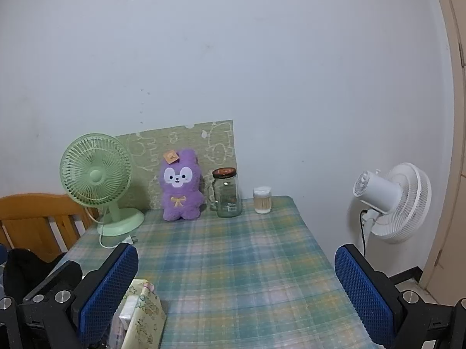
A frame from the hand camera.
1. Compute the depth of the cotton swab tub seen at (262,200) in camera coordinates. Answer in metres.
0.711 metres
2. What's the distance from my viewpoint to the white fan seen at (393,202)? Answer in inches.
25.8 inches
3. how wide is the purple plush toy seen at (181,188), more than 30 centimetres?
nope
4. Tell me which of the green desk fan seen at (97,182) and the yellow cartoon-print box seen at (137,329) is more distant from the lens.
the green desk fan
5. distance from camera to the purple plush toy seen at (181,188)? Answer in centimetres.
71.0 centimetres
